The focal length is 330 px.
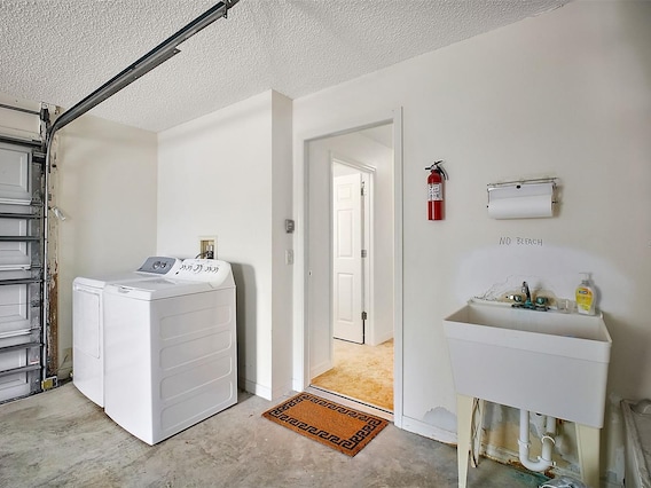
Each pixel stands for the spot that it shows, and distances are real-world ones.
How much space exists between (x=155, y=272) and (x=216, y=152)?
46.9 inches

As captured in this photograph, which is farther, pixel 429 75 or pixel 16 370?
pixel 16 370

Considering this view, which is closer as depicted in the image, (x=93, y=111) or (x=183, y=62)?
(x=183, y=62)

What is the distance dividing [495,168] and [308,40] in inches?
51.6

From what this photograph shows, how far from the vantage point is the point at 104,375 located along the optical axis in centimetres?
230

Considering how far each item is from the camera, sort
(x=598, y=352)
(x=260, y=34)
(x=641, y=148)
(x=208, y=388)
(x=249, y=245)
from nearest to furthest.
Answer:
(x=598, y=352)
(x=641, y=148)
(x=260, y=34)
(x=208, y=388)
(x=249, y=245)

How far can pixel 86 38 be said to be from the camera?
1.90m

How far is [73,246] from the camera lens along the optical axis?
299 cm

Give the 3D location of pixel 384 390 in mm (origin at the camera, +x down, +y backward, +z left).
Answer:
(1194, -2716, -480)

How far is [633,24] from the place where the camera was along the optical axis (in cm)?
152

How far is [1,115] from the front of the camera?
259 centimetres

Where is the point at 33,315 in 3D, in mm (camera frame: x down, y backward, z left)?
(587, -2692, 2392)

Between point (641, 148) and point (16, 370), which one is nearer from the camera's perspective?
point (641, 148)

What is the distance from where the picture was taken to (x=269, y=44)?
198 cm

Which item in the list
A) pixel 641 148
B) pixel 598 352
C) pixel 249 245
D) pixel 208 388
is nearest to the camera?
pixel 598 352

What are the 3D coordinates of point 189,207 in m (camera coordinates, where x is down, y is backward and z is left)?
(-0.36, -3.25, 1.34)

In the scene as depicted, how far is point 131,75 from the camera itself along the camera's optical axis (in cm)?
187

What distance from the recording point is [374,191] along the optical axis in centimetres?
388

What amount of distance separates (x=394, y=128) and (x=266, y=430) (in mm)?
2150

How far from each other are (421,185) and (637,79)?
1066mm

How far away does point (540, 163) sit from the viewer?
1734 mm

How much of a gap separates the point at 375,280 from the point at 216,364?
6.78 ft

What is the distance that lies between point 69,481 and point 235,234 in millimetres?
1813
